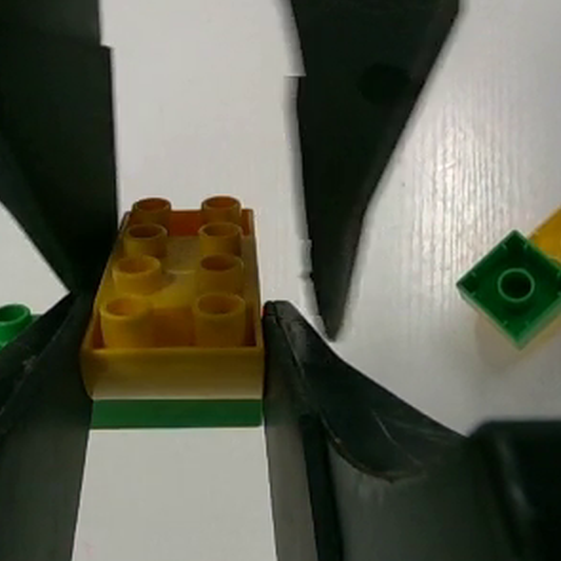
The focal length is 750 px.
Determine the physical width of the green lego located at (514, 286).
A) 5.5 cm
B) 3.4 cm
B

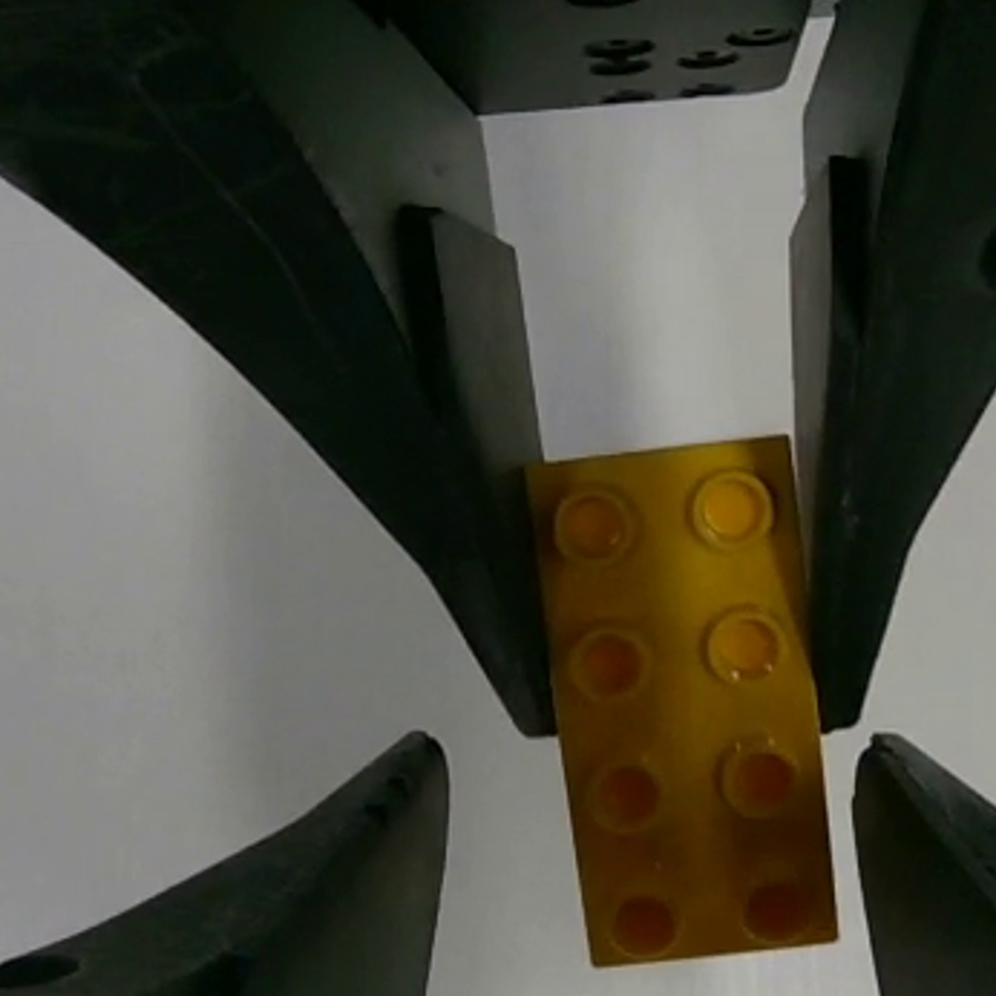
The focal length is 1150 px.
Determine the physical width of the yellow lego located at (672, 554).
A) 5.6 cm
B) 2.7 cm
B

